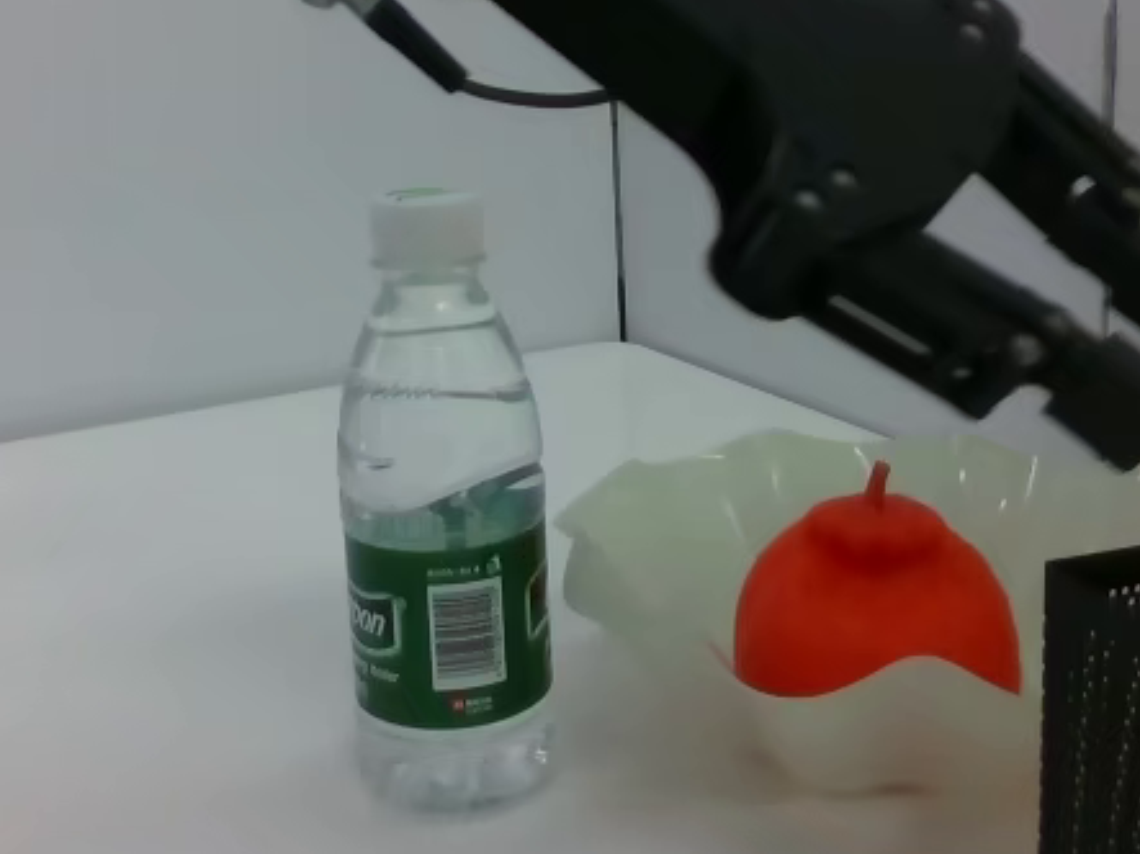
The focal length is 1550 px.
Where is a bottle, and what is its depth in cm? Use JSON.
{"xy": [441, 430], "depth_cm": 43.0}
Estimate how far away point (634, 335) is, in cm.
100.9
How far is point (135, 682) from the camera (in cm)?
55.3
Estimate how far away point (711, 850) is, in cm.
43.2
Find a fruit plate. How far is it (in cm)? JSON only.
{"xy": [670, 538], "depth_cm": 55.5}
